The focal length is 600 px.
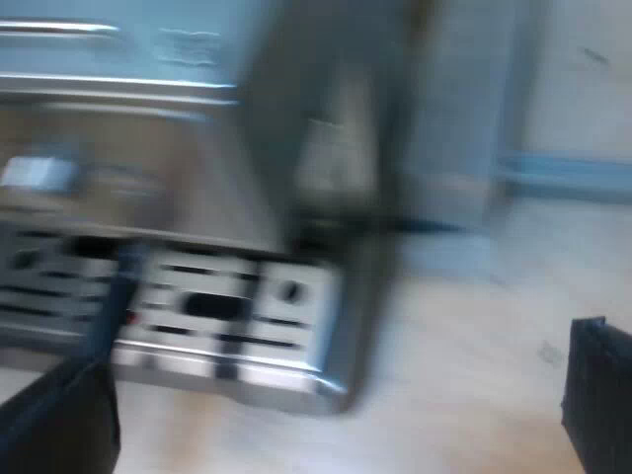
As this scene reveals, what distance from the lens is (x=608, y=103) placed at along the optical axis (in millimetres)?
535

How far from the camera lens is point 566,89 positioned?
1.803 feet

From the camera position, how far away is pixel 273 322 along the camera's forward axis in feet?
1.38

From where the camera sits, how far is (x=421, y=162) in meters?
0.44

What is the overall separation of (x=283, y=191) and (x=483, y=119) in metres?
0.27

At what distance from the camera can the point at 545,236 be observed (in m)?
0.48

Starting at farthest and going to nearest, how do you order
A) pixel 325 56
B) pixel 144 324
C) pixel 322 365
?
pixel 144 324, pixel 322 365, pixel 325 56

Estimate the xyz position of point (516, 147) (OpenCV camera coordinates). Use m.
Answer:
(0.159, -0.083, 0.503)

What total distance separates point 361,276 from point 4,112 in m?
0.28

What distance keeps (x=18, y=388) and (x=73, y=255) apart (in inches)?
4.75

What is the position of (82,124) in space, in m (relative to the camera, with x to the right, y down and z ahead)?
(-0.078, -0.040, 0.196)

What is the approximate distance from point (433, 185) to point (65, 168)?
0.28 metres

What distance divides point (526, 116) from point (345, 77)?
0.31m

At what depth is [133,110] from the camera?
0.598ft

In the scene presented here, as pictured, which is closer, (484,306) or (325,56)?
(325,56)

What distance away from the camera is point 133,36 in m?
0.18

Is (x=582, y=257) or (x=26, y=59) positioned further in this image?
(x=582, y=257)

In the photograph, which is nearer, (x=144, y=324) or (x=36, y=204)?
(x=36, y=204)

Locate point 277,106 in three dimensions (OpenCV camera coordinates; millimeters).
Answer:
(-16, -49, 209)

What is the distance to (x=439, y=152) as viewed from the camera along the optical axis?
444 mm

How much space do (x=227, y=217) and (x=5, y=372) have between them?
1.218 feet

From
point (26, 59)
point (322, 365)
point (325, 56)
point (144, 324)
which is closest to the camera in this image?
point (26, 59)

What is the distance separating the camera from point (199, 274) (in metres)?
0.45
